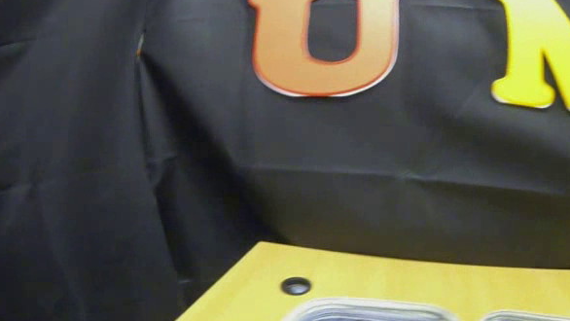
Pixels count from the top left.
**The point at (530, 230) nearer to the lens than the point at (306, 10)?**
yes

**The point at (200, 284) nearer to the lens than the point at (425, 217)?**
no

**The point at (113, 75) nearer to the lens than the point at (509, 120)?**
no

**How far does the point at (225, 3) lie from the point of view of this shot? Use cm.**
55.5

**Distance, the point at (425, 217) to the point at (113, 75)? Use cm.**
67.8

